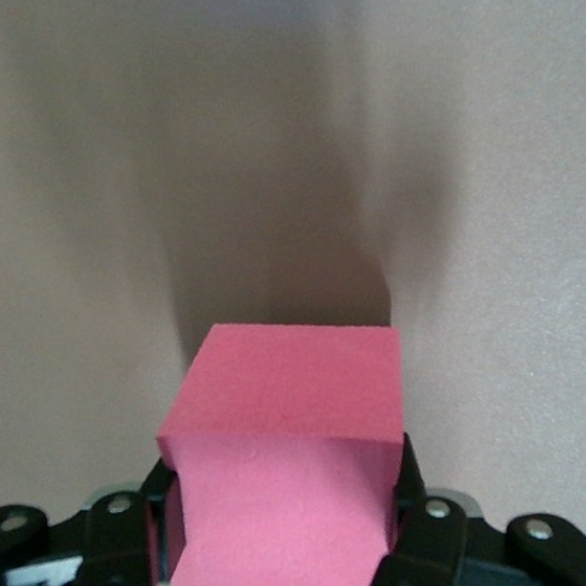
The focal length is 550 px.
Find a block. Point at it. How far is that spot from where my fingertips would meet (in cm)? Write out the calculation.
Where the fingertips would meet: at (293, 476), depth ≈ 16.4 cm
Block: at (281, 436), depth ≈ 12.3 cm
Ahead = object depth - fingertip depth = 12.3 - 16.4 = -4.1 cm
Right of the fingertips ≈ 0.0 cm
Down from the fingertips ≈ -2.5 cm
Straight-line distance = √(ahead² + right² + down²) = √((-4.1)² + 0.0² + (-2.5)²) = 4.8 cm
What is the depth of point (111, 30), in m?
0.167
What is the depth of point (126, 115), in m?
0.175
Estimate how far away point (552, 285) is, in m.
0.171
